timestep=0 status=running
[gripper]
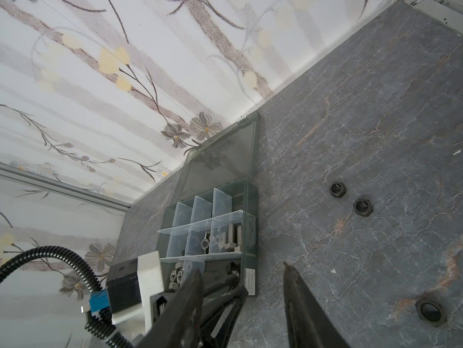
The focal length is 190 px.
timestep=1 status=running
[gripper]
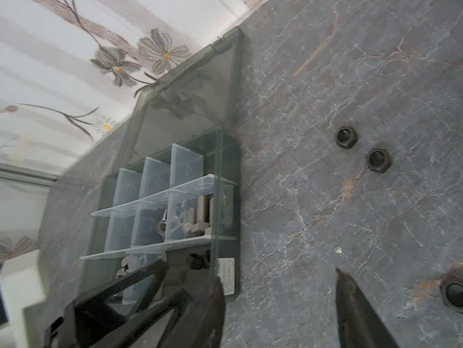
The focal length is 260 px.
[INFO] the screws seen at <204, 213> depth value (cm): 37.5
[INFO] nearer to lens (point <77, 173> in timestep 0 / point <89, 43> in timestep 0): point <89, 43> in timestep 0
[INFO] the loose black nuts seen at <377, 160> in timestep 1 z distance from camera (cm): 23.6
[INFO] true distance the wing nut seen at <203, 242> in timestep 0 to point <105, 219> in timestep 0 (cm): 67.6
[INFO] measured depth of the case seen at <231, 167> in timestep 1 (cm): 35.0
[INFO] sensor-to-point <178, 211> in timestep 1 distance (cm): 36.7
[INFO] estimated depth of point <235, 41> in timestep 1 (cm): 44.4
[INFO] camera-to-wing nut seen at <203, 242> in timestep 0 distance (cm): 43.3
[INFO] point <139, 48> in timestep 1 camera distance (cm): 55.5
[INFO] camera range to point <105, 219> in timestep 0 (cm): 89.7
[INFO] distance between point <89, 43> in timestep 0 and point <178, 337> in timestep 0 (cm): 59.0
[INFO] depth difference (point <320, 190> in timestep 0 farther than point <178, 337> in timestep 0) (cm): 25.5
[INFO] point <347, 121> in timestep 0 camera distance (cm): 33.1
